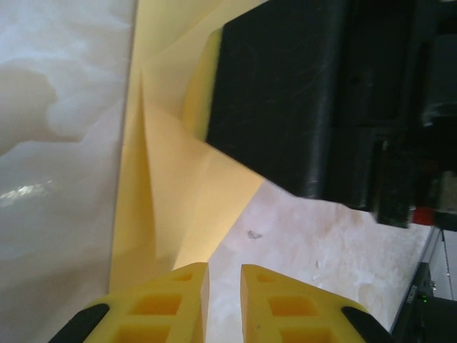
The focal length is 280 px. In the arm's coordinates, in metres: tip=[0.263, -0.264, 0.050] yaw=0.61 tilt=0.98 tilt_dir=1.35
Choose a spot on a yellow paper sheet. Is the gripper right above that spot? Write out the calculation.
Yellow paper sheet: at (183, 193)
Spot straight below the gripper: (161, 262)
Error right in the image ≈ 0.011 m
Error up in the image ≈ 0.029 m
Image right, in the arm's axes = (cos(yaw), sin(yaw)) = (cos(0.61), sin(0.61)) = (0.820, 0.573)
Image up, in the arm's axes = (-sin(yaw), cos(yaw)) = (-0.573, 0.820)
Move = error right × image right + error up × image up = 0.011 × (0.820, 0.573) + 0.029 × (-0.573, 0.820) = (-0.008, 0.030) m
Goal = tip + move = (0.263, -0.264) + (-0.008, 0.030) = (0.255, -0.234) m
Length of the move = √((-0.008)² + 0.030²) = 0.031 m
Lined up (within 0.02 m)? 0.031 ≥ 0.02, so no
